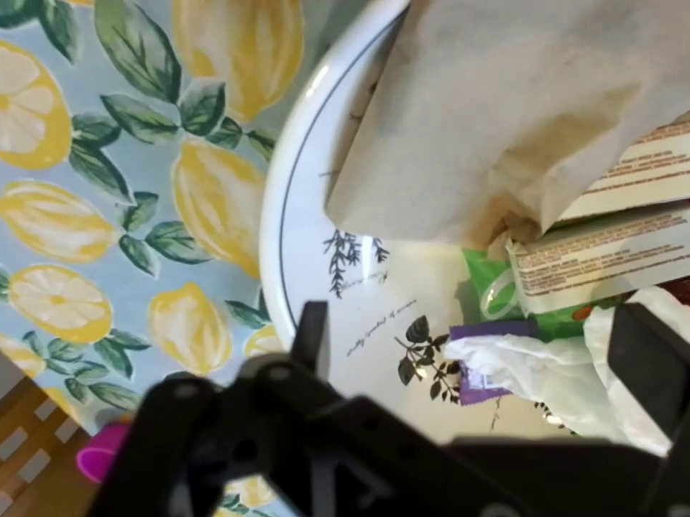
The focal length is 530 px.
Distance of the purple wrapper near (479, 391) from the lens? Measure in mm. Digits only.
331
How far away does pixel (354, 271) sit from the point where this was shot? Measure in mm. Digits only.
296
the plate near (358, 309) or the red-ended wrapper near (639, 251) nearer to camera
red-ended wrapper
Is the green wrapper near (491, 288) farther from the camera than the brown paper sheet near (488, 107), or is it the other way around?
green wrapper
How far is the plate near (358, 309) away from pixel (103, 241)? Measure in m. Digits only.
0.181
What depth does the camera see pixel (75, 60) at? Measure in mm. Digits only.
289
